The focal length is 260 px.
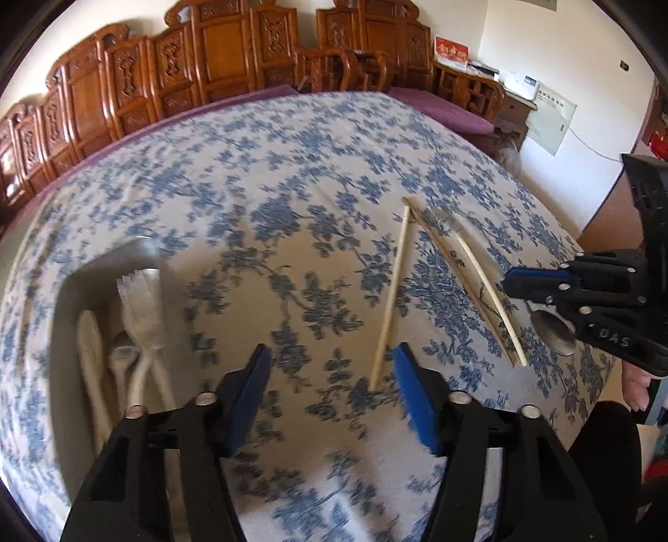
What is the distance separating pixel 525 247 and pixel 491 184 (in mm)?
137

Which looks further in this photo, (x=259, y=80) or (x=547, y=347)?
(x=259, y=80)

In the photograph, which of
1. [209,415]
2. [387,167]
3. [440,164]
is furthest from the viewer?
[440,164]

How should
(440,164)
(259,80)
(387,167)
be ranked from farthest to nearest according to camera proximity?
(259,80), (440,164), (387,167)

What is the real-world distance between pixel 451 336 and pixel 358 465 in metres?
0.119

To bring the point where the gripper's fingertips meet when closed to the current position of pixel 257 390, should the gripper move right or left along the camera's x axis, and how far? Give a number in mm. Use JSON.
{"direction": "left", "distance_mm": 29}

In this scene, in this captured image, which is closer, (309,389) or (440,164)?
(309,389)

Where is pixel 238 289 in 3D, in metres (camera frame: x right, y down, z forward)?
(-0.077, 0.004, 0.199)

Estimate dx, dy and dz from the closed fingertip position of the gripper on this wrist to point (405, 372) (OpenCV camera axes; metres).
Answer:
(0.030, 0.002, -0.032)

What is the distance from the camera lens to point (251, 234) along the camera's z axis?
0.233m

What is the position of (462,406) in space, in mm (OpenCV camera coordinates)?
(41, 39, 68)

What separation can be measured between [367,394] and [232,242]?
17.6 cm

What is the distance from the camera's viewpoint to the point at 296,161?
312mm

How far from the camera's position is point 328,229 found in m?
0.242

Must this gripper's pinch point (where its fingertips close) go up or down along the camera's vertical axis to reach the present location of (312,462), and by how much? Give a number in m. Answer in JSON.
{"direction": "down", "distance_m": 0.076}

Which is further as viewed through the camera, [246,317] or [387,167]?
[387,167]

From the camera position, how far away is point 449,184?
1.015 ft

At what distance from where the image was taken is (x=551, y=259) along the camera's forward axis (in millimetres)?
245

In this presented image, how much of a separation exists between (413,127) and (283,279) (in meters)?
0.433

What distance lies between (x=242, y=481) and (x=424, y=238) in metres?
0.258

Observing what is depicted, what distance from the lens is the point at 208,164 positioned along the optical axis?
0.312 meters

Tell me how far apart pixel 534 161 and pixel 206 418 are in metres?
1.999

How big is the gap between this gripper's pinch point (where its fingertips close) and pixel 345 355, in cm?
4.7

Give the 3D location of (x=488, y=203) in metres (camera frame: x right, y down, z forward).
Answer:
(0.213, -0.111, 0.295)

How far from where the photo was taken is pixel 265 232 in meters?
0.235

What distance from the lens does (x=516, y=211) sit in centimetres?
29.5

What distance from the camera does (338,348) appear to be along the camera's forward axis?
17.7 cm
